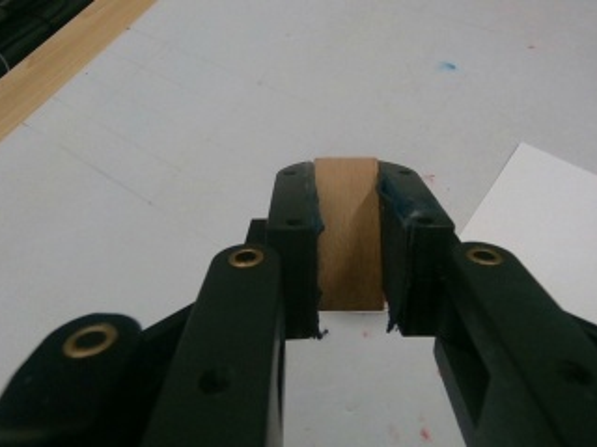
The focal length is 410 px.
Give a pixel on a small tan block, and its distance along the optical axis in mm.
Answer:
(351, 231), 104 mm

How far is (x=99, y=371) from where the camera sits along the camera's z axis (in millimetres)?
57

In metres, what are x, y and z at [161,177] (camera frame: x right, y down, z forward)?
(-0.093, -0.031, 0.283)

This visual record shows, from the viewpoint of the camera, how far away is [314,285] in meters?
0.085

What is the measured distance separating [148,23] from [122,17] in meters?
0.048

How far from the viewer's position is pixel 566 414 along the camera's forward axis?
4.5cm

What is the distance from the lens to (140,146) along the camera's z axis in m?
0.300

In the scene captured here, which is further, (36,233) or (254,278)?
(36,233)

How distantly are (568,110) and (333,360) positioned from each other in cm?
21.3

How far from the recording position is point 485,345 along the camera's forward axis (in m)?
0.062

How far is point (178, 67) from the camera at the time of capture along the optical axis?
13.01 inches

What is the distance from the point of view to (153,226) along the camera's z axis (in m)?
0.266

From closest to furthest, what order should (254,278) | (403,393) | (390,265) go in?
(254,278)
(390,265)
(403,393)

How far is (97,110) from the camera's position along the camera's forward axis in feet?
1.067

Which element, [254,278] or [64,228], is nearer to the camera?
[254,278]

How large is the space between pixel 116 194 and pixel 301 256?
0.778 ft

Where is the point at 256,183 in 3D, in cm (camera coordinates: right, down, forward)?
(-2.7, -2.6, 26.6)

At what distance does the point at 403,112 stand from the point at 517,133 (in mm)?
73
